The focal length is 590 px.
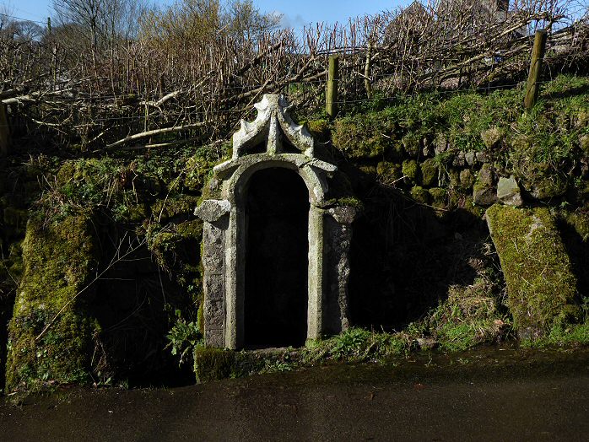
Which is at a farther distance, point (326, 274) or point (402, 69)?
point (402, 69)

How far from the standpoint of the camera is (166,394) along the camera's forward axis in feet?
18.5

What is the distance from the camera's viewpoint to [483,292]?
22.9ft

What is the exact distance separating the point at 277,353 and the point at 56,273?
8.32 feet

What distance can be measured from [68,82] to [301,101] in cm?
346

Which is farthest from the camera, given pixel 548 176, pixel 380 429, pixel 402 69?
pixel 402 69

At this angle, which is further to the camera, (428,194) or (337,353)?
(428,194)

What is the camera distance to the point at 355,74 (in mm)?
9297

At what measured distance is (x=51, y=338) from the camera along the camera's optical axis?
594 cm

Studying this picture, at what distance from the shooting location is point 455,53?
955 cm

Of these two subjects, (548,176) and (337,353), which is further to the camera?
(548,176)

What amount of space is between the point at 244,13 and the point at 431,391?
54.5ft

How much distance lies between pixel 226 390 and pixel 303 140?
102 inches

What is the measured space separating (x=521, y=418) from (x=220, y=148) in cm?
507

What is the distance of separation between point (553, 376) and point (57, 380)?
4.71 metres

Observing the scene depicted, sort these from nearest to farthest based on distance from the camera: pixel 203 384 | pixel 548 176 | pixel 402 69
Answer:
pixel 203 384, pixel 548 176, pixel 402 69

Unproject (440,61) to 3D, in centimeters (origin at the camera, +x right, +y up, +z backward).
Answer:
(234, 255, -951)

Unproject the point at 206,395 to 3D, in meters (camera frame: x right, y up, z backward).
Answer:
(-0.83, -1.64, -5.59)

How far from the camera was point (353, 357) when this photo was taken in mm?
6082

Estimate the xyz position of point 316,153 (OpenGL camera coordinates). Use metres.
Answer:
(0.24, 0.76, -6.64)

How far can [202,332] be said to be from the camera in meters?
6.56

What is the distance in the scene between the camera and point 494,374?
5.70 meters

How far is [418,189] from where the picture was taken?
7.86 meters
